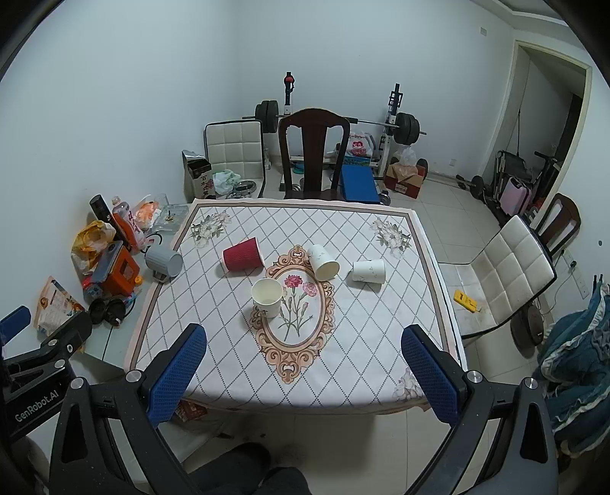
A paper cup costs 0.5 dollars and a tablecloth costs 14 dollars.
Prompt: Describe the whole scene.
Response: A table with a diamond-patterned, floral cloth stands in a room with pale walls and a tiled floor, with several cups on it. Chairs and assorted household items are around the table, and exercise equipment is at the back. Two gripper jaws with blue pads reach in from the bottom of the view.

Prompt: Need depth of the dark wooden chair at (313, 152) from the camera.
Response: Approximately 52.4 inches.

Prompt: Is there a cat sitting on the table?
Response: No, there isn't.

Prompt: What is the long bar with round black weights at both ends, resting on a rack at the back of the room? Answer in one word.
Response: Barbell

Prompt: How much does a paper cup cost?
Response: 0.5 dollars

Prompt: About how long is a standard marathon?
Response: A standard marathon is about 42.2 kilometres long.

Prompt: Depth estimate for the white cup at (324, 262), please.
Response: Maybe 24.2 inches.

